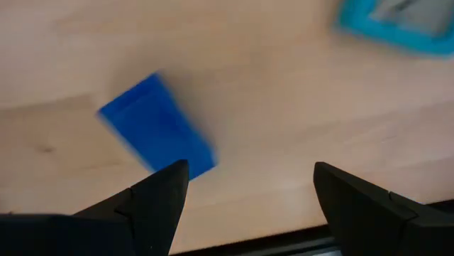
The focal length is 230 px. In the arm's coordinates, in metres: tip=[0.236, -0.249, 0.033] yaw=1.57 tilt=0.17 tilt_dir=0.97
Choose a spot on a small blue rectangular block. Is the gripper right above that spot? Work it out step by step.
Small blue rectangular block: pixel (157, 133)
Spot straight below the gripper: (235, 130)
Offset right in the picture: about -0.046 m
Offset up in the picture: about 0.008 m
Picture right, in the arm's axes = (cos(yaw), sin(yaw)) = (cos(1.57), sin(1.57)) = (0.001, 1.000)
Picture up, in the arm's axes = (-sin(yaw), cos(yaw)) = (-1.000, 0.001)
Move = offset right * picture right + offset up * picture up = -0.046 * (0.001, 1.000) + 0.008 * (-1.000, 0.001) = (-0.008, -0.046) m
Target = tip + move = (0.236, -0.249) + (-0.008, -0.046) = (0.228, -0.295) m
Distance to move = sqrt((-0.008)^2 + (-0.046)^2) = 0.047 m
Lined up (within 0.02 m)? 0.047 >= 0.02, so no
